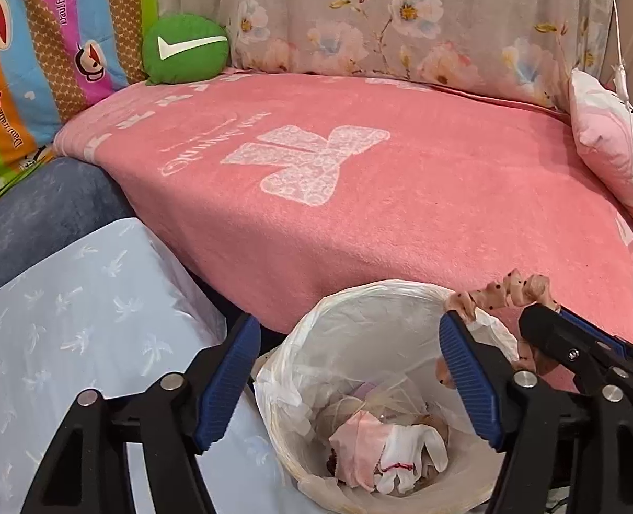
the bed at pixel x=395, y=183 observed depth (meters) ... 0.441
farthest of the bin at pixel x=374, y=413 and the point at x=114, y=127 ... point at x=114, y=127
direct distance the bed at pixel x=395, y=183–the bin at pixel x=374, y=413 (meters) ... 0.322
